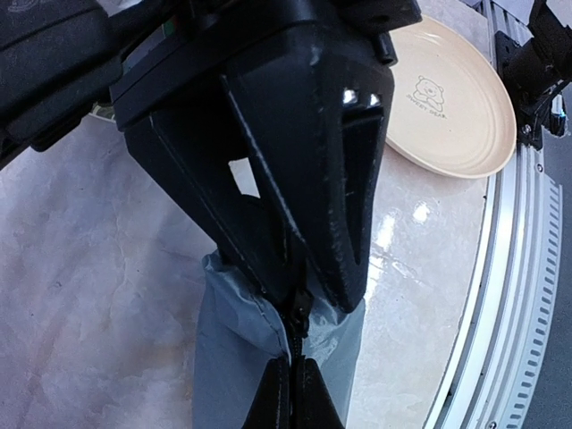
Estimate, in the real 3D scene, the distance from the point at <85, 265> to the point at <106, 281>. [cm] approximately 2.1 cm
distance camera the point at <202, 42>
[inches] approximately 2.4 in
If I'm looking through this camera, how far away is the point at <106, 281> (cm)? approximately 19.3 cm
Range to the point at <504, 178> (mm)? approximately 270 mm
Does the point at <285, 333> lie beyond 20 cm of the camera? no
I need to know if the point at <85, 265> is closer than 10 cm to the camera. no
